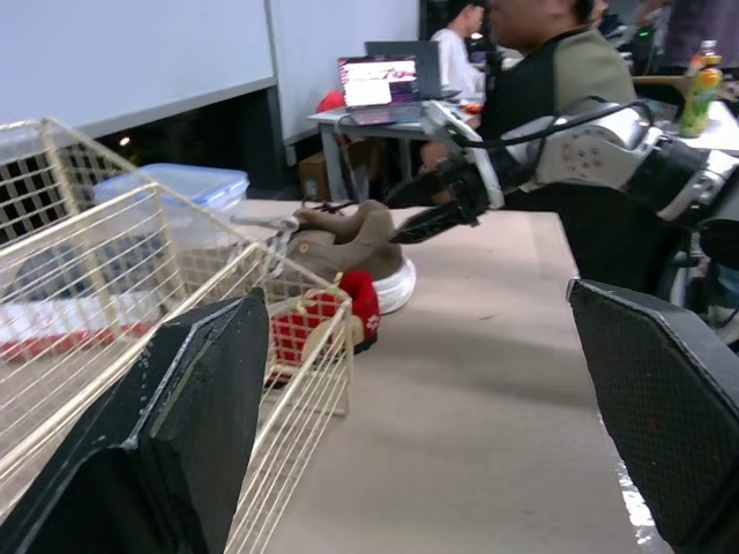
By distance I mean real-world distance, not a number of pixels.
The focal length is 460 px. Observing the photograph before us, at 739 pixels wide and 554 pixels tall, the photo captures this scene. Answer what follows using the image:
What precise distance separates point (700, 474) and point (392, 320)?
41.2 centimetres

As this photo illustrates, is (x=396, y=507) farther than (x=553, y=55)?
No

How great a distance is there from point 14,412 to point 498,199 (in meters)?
0.443

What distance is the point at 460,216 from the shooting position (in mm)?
405

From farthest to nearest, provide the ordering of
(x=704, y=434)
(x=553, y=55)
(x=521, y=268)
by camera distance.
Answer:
(x=553, y=55) > (x=521, y=268) > (x=704, y=434)

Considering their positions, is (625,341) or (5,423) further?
(5,423)

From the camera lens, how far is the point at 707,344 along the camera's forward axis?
67 millimetres

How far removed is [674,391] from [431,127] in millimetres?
364

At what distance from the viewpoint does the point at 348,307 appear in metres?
0.314

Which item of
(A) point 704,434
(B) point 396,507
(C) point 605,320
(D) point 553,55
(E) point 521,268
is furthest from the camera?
(D) point 553,55

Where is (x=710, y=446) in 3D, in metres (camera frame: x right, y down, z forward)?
(0.045, 0.023, 0.061)

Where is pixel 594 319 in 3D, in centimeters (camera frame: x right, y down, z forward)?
(4.4, 0.9, 9.1)

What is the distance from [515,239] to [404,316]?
24.0cm

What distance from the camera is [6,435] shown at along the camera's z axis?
35.0 centimetres

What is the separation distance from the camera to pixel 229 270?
0.297 m

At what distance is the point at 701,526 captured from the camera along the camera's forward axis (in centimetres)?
6.3

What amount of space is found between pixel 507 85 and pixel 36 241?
2.793ft

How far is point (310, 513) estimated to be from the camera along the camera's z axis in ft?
0.938

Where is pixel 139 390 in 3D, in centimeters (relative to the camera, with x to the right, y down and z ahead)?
(-3.2, 1.5, 6.1)

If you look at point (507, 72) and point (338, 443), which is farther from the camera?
point (507, 72)

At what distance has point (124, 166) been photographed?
30.1 cm

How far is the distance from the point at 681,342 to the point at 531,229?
2.061 feet

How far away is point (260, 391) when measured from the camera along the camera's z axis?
0.316 ft
